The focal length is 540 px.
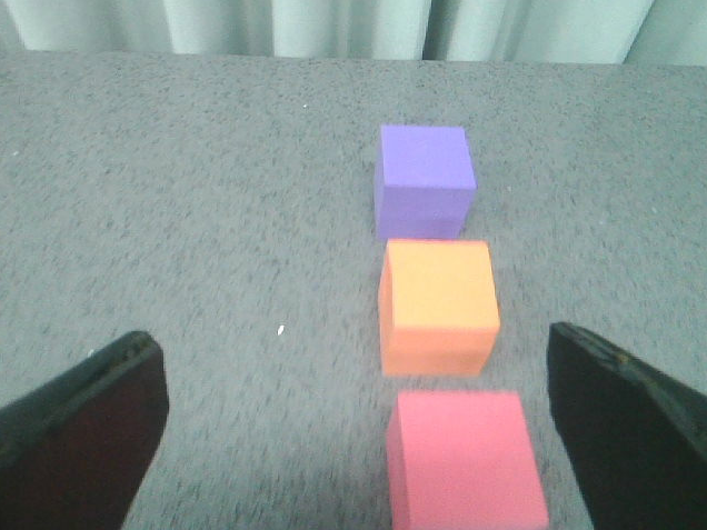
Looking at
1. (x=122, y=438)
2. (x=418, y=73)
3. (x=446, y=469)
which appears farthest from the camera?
(x=418, y=73)

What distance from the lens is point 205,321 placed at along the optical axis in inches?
13.82

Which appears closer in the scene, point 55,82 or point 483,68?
point 55,82

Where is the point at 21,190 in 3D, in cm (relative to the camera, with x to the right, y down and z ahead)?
(-24.5, -5.5, 40.4)

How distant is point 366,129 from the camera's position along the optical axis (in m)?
0.469

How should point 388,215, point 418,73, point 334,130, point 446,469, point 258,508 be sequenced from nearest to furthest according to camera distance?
point 446,469, point 258,508, point 388,215, point 334,130, point 418,73

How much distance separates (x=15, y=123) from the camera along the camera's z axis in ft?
1.460

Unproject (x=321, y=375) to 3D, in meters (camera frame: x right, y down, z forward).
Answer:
(-0.019, 0.067, 0.335)

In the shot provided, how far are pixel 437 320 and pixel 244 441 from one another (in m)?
0.127

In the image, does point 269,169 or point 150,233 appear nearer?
point 150,233

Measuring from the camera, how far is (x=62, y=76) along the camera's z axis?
0.484m

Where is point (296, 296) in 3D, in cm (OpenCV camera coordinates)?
(-3.8, 2.1, 36.7)

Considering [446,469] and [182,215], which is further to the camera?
[182,215]

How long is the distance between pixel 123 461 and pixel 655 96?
57.9 centimetres

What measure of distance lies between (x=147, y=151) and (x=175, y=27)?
147mm

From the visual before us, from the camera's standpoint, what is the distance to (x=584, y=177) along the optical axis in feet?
1.482

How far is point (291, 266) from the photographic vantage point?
1.250 feet

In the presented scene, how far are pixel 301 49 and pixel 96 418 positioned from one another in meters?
0.508

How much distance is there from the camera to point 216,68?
506mm

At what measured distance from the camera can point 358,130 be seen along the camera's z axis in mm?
468

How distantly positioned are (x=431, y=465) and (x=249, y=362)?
13.5 cm

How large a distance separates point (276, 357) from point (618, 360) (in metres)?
0.275

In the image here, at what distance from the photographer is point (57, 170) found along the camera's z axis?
418mm
